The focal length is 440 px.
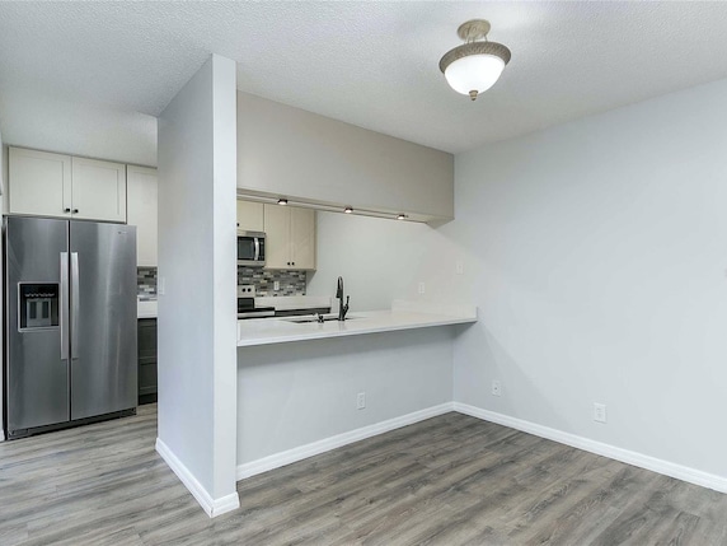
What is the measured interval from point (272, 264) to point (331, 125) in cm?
275

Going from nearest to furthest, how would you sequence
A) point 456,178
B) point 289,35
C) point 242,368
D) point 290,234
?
point 289,35 → point 242,368 → point 456,178 → point 290,234

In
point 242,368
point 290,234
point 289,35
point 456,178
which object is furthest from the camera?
point 290,234

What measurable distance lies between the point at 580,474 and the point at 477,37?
8.62 ft

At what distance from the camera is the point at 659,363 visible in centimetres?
283

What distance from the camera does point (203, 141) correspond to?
2.41m

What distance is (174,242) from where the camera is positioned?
9.33 ft

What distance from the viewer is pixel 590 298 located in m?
3.16

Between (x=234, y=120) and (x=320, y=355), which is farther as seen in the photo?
(x=320, y=355)

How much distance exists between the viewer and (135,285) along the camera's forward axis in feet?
13.1

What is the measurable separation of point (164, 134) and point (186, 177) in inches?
23.2

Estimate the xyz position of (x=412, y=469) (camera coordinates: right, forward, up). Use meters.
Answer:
(0.32, 2.84, -1.27)

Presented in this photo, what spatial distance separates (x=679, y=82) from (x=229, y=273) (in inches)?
112

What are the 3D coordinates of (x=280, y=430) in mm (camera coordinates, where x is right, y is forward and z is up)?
(-559, 2936, -1056)

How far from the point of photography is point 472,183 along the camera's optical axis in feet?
13.0

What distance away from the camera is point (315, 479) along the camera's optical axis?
271 centimetres

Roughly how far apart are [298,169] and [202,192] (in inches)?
29.2

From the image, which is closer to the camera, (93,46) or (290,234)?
(93,46)

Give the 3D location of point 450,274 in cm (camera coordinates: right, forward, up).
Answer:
(82, 411, -1)

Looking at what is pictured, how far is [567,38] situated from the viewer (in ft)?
6.98

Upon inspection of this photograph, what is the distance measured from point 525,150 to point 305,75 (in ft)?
6.42

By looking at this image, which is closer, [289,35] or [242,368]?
[289,35]

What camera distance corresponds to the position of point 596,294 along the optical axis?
123 inches
